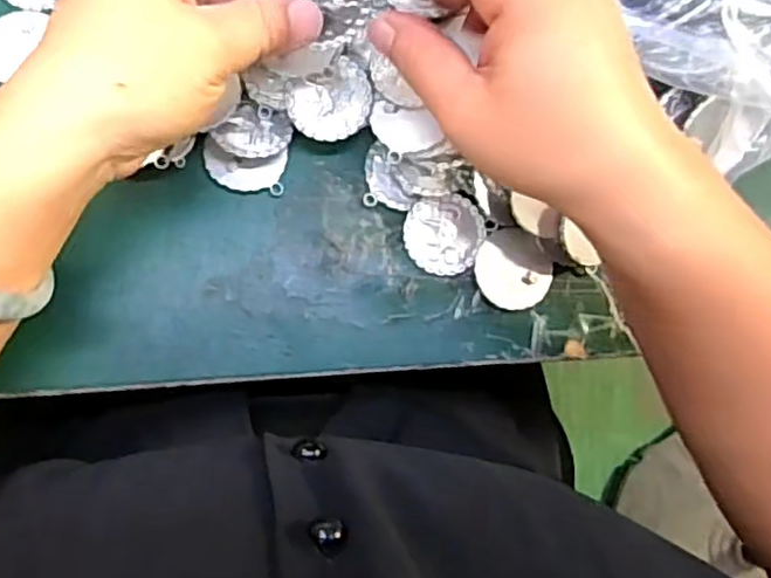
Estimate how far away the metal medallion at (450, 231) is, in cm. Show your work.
Edge pixels: (402, 233), (487, 233)
True size ≈ 3.9 cm
Size in pixels = 487 - 402 = 85 px
Focal length ≈ 720 px
Depth = focal length × true size / size in pixels = 720 × 3.9 / 85 = 33.0 cm
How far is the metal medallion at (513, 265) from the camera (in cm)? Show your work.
Edge pixels: (513, 227), (513, 312)
True size ≈ 3.9 cm
Size in pixels = 312 - 227 = 85 px
Depth = focal length × true size / size in pixels = 720 × 3.9 / 85 = 33.0 cm
